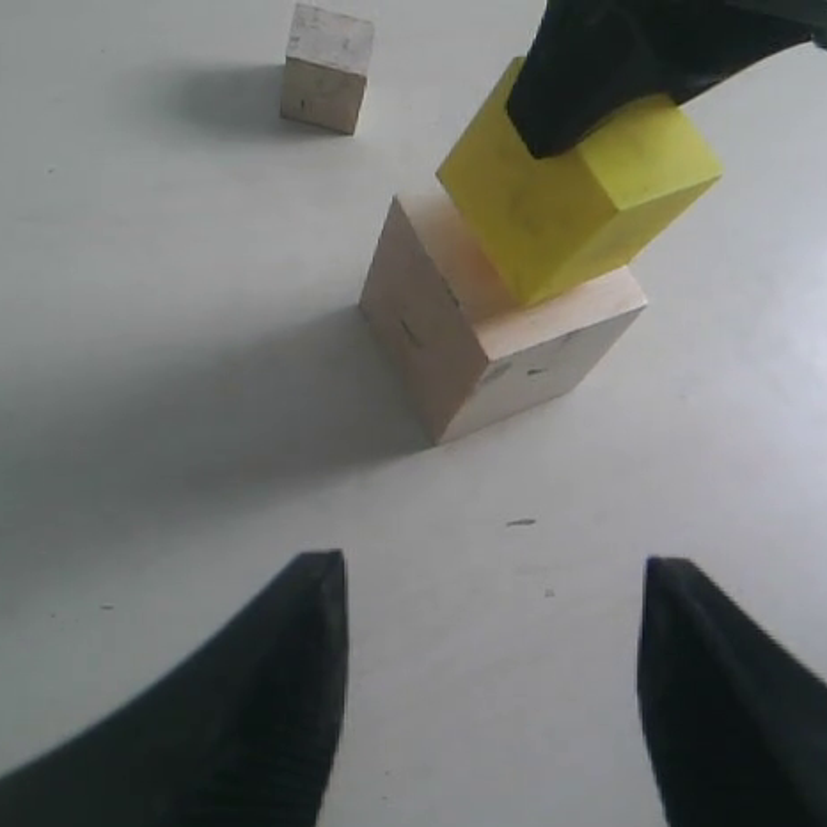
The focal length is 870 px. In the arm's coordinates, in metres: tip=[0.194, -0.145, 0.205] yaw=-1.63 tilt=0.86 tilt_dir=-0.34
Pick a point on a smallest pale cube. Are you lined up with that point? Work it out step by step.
Smallest pale cube: pixel (330, 64)
Going straight down, the gripper lands at: (306, 745)
Offset right in the image ≈ -0.020 m, after correcting for the viewing angle (in raw pixels, the point is right of the landing spot)
Offset up in the image ≈ 0.296 m
Image right, in the arm's axes = (cos(yaw), sin(yaw)) = (cos(-1.63), sin(-1.63)) = (-0.059, -0.998)
Image up, in the arm's axes = (-sin(yaw), cos(yaw)) = (0.998, -0.059)
Move = offset right * image right + offset up * image up = -0.020 * (-0.059, -0.998) + 0.296 * (0.998, -0.059) = (0.297, 0.002) m
New position = tip + move = (0.194, -0.145) + (0.297, 0.002) = (0.491, -0.143) m
Distance to move = sqrt(0.297^2 + 0.002^2) = 0.297 m
Lined up (within 0.02 m)? 0.297 >= 0.02, so no
